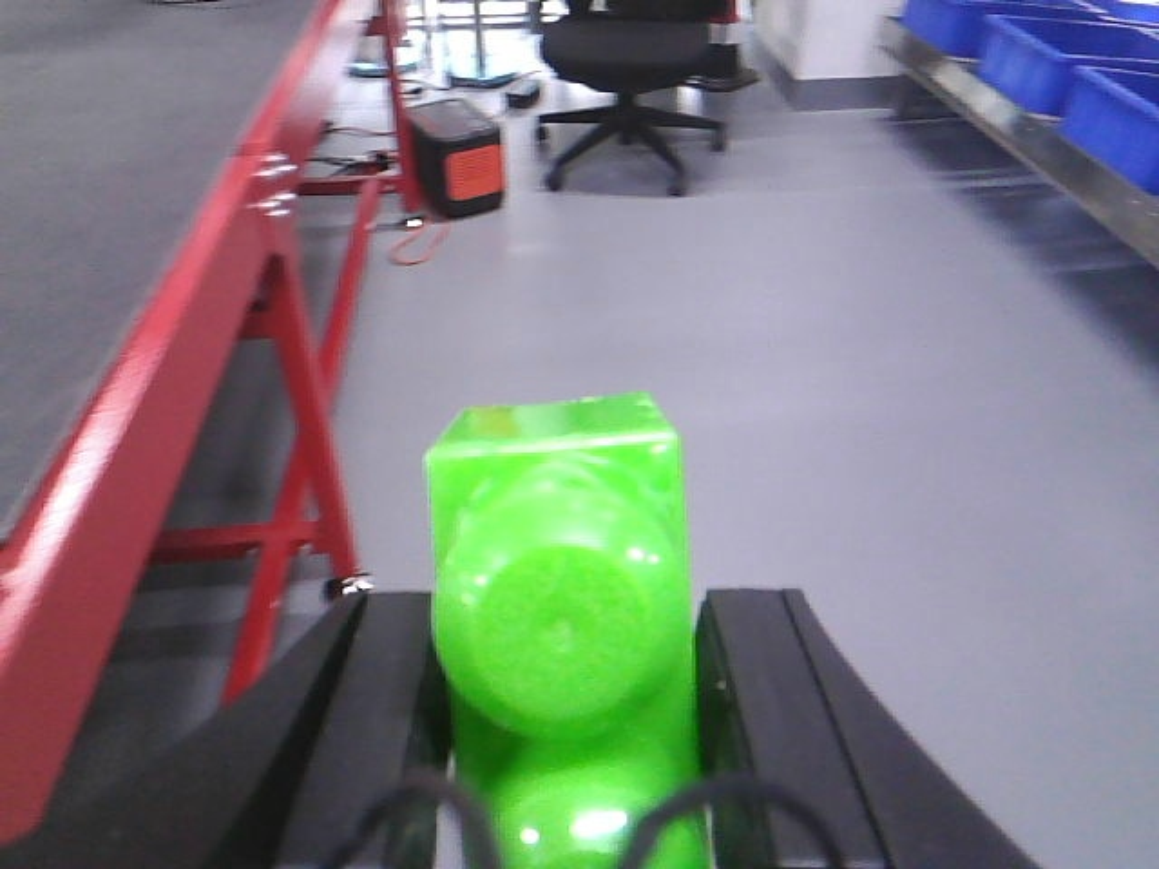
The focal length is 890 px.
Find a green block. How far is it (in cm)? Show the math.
Pixel: (553, 506)
Edge pixels: (434, 641), (692, 626)
Size in pixels = sqrt((692 - 434)^2 + (641 - 626)^2) = 258 px
True size: about 2.9 cm
Depth = focal length * true size / size in pixels = 890 * 2.9 / 258 = 10.0 cm
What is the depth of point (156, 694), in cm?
137.7
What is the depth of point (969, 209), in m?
2.612
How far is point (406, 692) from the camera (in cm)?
9.7
